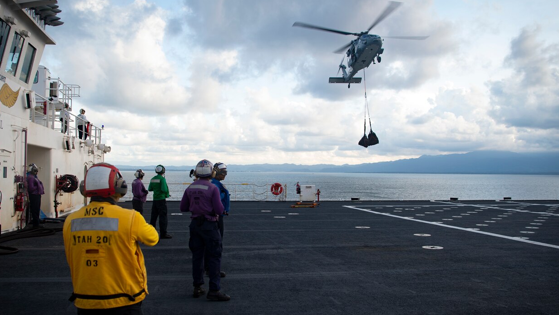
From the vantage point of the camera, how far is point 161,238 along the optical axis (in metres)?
11.6

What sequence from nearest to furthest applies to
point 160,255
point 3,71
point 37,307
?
point 37,307 → point 160,255 → point 3,71

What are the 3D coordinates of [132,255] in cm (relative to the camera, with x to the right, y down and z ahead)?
(-111, 74, 296)

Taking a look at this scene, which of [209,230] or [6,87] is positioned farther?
[6,87]

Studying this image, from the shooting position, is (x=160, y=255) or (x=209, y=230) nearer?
(x=209, y=230)

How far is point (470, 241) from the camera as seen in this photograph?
11.9 m

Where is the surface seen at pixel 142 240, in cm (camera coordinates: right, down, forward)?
(-103, 63, 297)

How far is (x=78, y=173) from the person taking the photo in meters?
18.8

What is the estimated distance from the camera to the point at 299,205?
24500mm

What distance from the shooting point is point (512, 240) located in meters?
12.0

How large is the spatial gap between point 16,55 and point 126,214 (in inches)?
504

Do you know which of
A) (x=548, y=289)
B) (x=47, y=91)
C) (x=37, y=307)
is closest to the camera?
(x=37, y=307)

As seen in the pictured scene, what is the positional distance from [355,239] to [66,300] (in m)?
8.36

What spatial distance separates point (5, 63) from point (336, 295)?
1199 cm

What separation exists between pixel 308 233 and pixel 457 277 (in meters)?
6.14

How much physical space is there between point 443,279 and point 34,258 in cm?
856

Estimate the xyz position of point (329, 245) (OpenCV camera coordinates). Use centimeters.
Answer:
(139, 244, 1098)

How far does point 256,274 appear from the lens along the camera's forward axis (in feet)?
24.9

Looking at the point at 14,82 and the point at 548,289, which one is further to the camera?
the point at 14,82

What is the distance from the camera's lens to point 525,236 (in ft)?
42.4

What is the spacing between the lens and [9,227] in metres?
12.1

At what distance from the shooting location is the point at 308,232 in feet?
44.4

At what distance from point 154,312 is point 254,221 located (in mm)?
11299
